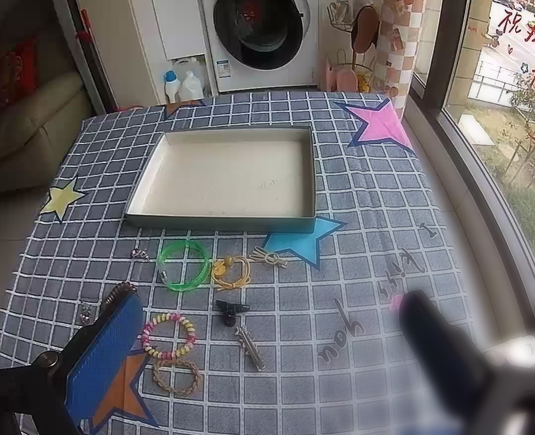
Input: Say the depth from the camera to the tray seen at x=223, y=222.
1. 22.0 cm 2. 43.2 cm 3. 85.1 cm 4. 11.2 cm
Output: 2. 43.2 cm
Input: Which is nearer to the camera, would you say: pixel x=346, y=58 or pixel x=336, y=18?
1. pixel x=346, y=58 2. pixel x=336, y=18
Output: 2. pixel x=336, y=18
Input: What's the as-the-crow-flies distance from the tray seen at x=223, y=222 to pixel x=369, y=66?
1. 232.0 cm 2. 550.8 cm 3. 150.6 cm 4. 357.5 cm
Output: 3. 150.6 cm
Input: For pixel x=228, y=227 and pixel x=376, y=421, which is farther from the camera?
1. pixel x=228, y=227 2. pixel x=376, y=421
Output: 1. pixel x=228, y=227
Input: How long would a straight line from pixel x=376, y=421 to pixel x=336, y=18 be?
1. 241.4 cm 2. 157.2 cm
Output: 2. 157.2 cm
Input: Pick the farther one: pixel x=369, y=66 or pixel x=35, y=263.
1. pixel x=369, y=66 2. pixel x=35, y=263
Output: 1. pixel x=369, y=66
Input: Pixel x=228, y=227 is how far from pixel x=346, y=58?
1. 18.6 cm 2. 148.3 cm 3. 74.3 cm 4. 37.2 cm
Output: 2. 148.3 cm
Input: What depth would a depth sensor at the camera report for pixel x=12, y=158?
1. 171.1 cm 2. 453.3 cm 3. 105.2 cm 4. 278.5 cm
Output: 3. 105.2 cm
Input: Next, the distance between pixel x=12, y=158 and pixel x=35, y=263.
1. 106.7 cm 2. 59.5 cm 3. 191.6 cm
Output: 1. 106.7 cm
